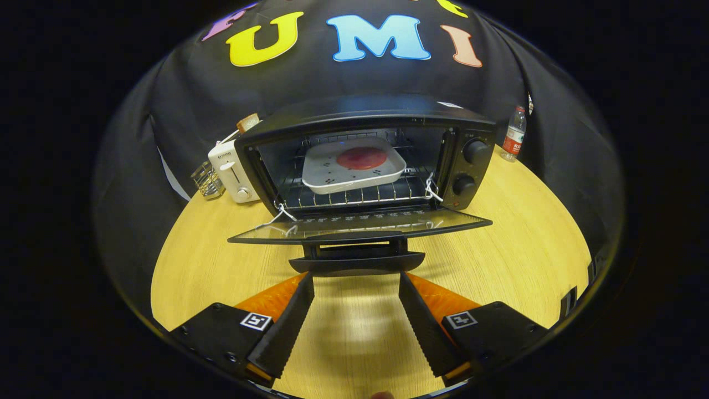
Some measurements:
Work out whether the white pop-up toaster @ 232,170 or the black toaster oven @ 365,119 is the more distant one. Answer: white pop-up toaster
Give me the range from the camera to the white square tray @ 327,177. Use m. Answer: 0.237
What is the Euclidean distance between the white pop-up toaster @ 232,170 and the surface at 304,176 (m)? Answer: 0.154
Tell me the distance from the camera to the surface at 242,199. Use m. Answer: 0.308
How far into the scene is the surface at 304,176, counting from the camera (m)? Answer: 0.238
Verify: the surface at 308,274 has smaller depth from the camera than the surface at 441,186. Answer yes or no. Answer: yes
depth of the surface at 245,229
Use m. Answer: 0.266
